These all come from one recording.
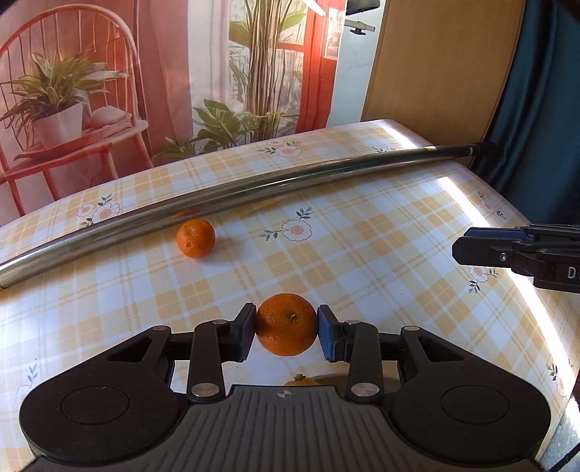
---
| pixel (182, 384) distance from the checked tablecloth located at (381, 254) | 21.5 centimetres |
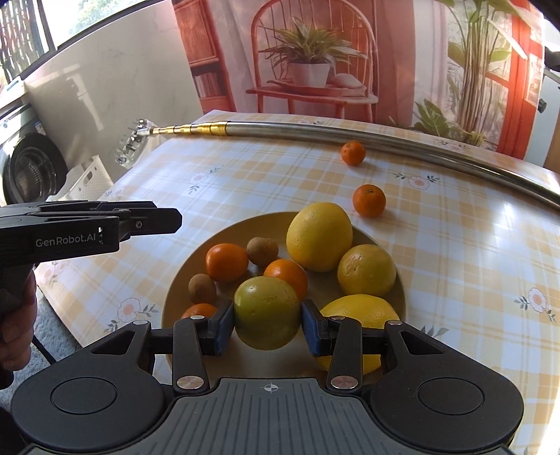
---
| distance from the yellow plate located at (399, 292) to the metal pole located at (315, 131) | 30.3 centimetres |
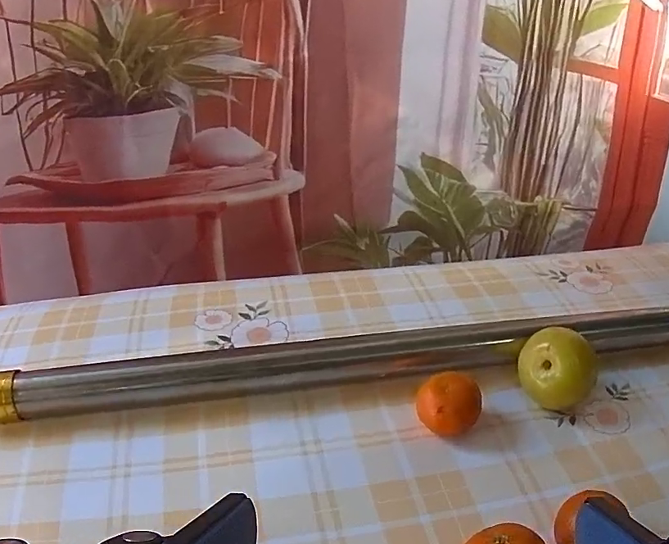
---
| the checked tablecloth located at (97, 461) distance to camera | 30.8 centimetres |
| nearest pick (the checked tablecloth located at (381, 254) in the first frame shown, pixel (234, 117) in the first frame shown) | The checked tablecloth located at (381, 254) in the first frame shown |
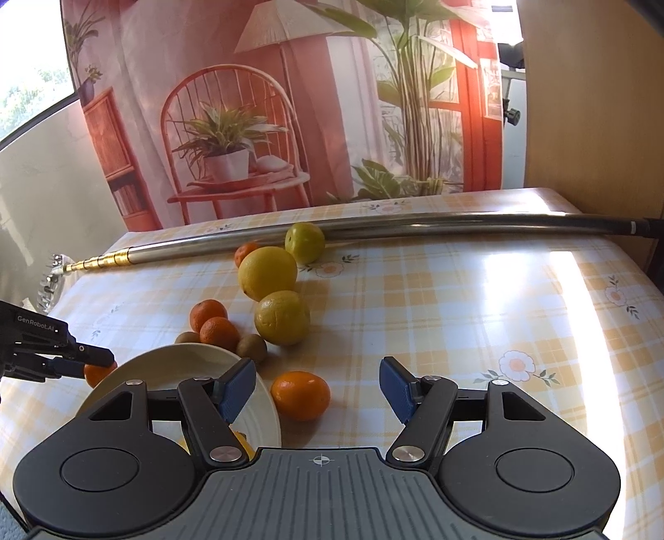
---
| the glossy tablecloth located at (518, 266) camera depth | 28.2 centimetres |
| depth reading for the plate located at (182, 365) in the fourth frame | 24.7 centimetres |
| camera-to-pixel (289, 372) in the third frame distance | 34.9 centimetres |
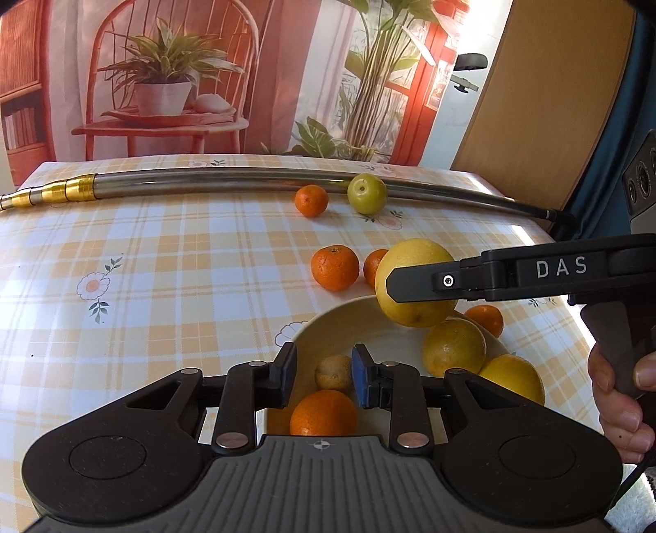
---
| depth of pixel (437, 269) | 14.3 centimetres |
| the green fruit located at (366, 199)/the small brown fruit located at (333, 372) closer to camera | The small brown fruit |
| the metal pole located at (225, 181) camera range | 32.2 centimetres |
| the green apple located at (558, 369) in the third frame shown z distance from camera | 32.1 centimetres |
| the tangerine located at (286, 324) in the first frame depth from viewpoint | 12.8 centimetres |
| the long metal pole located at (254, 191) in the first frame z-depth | 28.4 centimetres |
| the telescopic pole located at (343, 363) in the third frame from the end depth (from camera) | 35.1 centimetres |
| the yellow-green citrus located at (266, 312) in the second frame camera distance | 12.1 centimetres |
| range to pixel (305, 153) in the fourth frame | 73.0 centimetres |
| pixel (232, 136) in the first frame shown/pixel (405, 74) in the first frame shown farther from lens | Pixel (232, 136) in the first frame shown |
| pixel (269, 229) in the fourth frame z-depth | 39.1 centimetres |
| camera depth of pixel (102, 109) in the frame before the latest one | 69.2 centimetres |
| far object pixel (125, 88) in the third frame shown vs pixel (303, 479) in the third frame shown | Pixel (125, 88) in the third frame shown |
